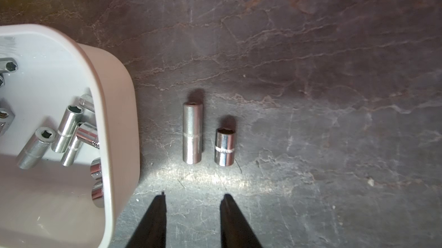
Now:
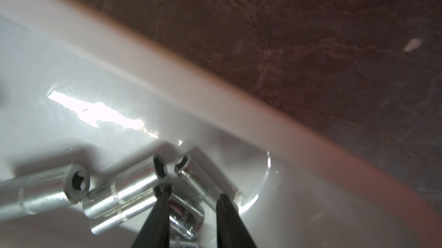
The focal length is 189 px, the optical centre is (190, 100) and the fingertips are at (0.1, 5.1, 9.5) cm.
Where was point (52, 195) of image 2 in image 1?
[37, 144]
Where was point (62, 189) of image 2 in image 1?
[39, 139]
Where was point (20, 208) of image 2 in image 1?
[30, 157]
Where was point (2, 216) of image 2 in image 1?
[26, 164]
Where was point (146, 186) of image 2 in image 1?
[71, 121]
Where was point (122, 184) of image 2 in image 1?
[62, 127]
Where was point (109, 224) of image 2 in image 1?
[70, 156]
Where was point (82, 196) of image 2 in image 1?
[50, 140]
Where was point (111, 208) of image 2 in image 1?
[65, 143]
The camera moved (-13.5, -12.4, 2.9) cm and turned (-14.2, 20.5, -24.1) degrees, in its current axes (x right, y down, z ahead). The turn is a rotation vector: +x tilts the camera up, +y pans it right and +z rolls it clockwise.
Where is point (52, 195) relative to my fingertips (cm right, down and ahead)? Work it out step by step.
Same point in image 1: (37, 144)
Lens distortion: small
Without the rotation = (37, 144) rotated by (14.2, -20.5, 24.1) degrees = (-132, -15)
Shift in y = -15 - 195 = -210 px
Pixels from centre = -15 - 100 = -115 px
Depth = (focal length * move down - pixels from centre * move ahead) / shift = (189 * (-12.4) - (-115) * 2.9) / (-210) = (-2343.6 - (-333.5)) / (-210) = -2010.1 / (-210) = 9.6 cm
Right of the camera ~ -7.0 cm
Down from the camera ~ 4.5 cm
Offset = (right, down, depth) - fingertips = (-7.0, 4.5, 9.6) - (0.1, 5.1, 9.5) = (-7.1, -0.6, 0.1) cm
Between the fingers? no
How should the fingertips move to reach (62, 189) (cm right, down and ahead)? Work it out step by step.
Same point in image 1: (39, 139)
Lens distortion: small
Without the rotation = (39, 139) rotated by (14.2, -20.5, 24.1) degrees = (-126, -21)
Shift in y = -21 - 189 = -210 px
Pixels from centre = -21 - 100 = -121 px
Depth = (focal length * move down - pixels from centre * move ahead) / shift = (189 * (-12.4) - (-121) * 2.9) / (-210) = (-2343.6 - (-350.9)) / (-210) = -1992.7 / (-210) = 9.5 cm
Right of the camera ~ -6.4 cm
Down from the camera ~ 4.2 cm
Offset = (right, down, depth) - fingertips = (-6.4, 4.2, 9.5) - (0.1, 5.1, 9.5) = (-6.5, -0.9, 0.0) cm
Between the fingers? no
